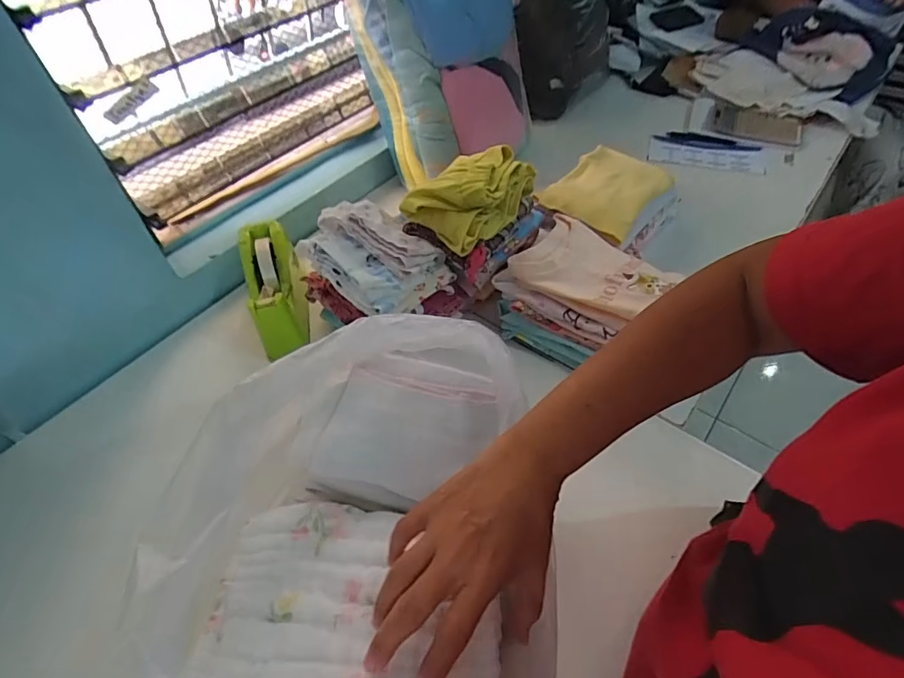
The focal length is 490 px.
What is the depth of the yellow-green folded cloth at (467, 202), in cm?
66.4
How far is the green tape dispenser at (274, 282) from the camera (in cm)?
71.5
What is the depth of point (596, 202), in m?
0.754
